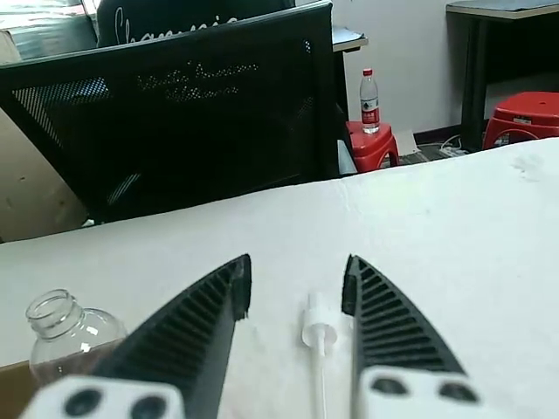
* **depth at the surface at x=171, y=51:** 512 mm
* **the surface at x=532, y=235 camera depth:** 319 mm
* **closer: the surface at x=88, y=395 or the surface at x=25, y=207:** The surface at x=88, y=395
